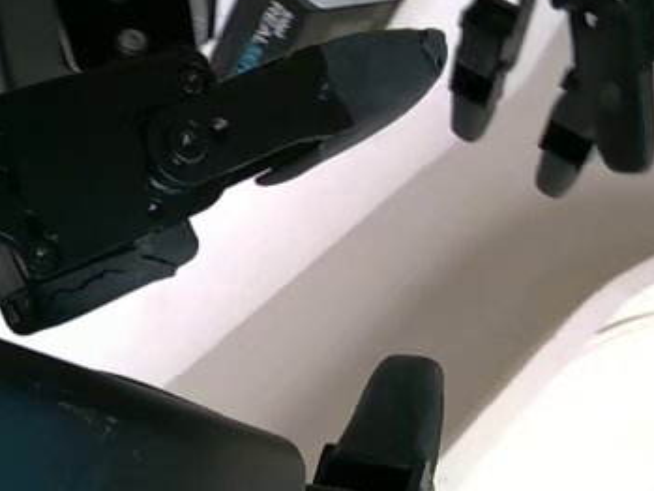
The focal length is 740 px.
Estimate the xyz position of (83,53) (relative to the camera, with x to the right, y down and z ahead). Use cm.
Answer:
(-7.3, -5.8, 21.5)

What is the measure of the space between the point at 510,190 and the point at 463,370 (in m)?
0.311

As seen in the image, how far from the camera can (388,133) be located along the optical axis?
27.30 inches

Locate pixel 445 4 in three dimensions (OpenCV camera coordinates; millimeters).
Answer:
(87, -180, 563)

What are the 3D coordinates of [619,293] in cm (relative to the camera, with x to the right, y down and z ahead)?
(35.5, 5.9, 93.7)

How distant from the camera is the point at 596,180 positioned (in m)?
1.232

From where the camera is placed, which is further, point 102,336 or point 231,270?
point 231,270

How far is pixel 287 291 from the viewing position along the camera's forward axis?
1090 mm

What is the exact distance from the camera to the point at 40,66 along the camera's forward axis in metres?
0.212

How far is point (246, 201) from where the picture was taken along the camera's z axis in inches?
21.23

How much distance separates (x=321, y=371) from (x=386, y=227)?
251 mm

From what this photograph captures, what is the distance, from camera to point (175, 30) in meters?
0.214

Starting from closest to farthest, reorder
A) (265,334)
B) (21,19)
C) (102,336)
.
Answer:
(21,19) → (102,336) → (265,334)

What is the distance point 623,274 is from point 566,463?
275mm

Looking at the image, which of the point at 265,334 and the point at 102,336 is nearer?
the point at 102,336

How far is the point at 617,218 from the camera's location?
1210 millimetres

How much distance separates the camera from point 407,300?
1.128 metres

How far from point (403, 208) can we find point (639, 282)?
0.368 metres

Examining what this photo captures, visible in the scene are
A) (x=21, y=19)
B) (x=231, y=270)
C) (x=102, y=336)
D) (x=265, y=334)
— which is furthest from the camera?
(x=265, y=334)

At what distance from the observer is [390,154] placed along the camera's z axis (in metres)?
0.758

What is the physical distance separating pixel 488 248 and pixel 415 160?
36.9 centimetres

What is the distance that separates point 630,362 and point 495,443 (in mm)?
351

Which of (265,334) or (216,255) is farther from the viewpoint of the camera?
(265,334)
